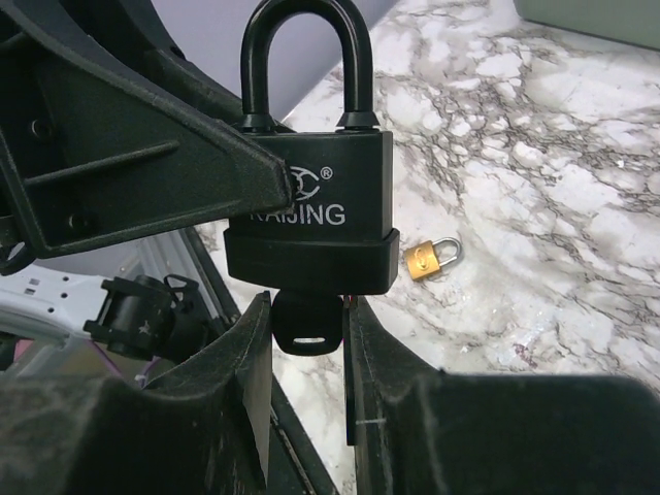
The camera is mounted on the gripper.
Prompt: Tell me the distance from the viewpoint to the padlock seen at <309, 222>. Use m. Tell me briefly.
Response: The estimated depth of the padlock seen at <309, 222> from the camera is 0.120 m.

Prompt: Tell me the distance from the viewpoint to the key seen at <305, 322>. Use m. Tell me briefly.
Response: The estimated depth of the key seen at <305, 322> from the camera is 0.133 m.

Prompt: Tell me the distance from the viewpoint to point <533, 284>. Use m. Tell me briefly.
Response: The estimated depth of point <533, 284> from the camera is 0.361 m.

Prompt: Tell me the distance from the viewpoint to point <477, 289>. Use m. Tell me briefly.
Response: The estimated depth of point <477, 289> from the camera is 0.386 m.

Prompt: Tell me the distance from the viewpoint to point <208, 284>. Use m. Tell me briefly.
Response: The estimated depth of point <208, 284> from the camera is 0.599 m.

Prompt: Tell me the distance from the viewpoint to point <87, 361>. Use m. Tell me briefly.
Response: The estimated depth of point <87, 361> from the camera is 0.689 m.

